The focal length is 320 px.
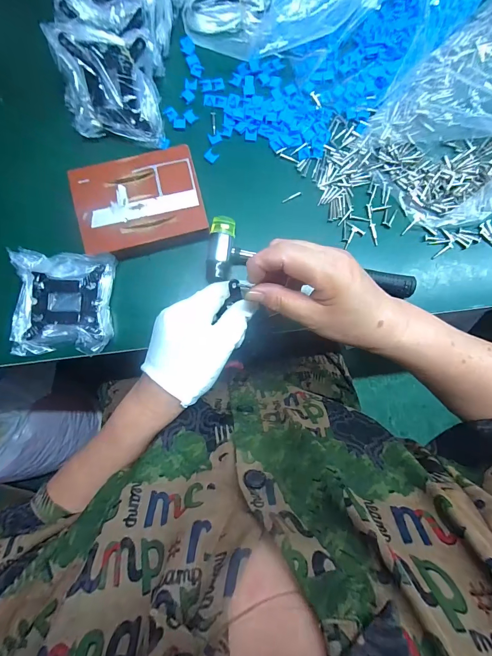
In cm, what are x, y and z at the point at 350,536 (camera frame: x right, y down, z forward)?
(6.3, 12.5, 19.2)

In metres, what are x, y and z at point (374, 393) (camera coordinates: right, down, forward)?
(0.460, 0.234, 1.138)

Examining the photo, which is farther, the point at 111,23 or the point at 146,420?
the point at 111,23

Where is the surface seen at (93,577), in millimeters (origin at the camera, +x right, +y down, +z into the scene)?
(-88, 143, 183)

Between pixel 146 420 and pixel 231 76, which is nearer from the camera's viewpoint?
pixel 146 420

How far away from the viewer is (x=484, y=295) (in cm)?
39.1

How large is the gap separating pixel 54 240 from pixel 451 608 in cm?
61.3

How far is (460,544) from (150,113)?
0.482 metres

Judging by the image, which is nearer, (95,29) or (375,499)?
(375,499)

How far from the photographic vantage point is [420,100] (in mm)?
395

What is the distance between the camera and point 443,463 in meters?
0.278

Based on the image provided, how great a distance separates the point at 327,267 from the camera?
0.780 feet

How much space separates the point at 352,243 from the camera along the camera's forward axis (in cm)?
38.9

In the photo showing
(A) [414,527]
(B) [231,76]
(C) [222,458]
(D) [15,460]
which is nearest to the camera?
(A) [414,527]

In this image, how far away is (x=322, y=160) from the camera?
15.41 inches

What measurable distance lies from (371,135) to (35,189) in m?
0.476

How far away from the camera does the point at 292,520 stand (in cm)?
20.9

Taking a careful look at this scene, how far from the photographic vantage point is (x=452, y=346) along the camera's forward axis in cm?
27.7

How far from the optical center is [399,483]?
23.0 centimetres

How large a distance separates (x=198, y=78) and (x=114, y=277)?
0.271 m

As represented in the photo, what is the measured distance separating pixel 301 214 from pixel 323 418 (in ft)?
0.793

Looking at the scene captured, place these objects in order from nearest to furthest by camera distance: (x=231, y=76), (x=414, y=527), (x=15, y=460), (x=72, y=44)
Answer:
(x=414, y=527) < (x=72, y=44) < (x=231, y=76) < (x=15, y=460)

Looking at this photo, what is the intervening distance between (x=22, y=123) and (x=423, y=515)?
67.9 centimetres
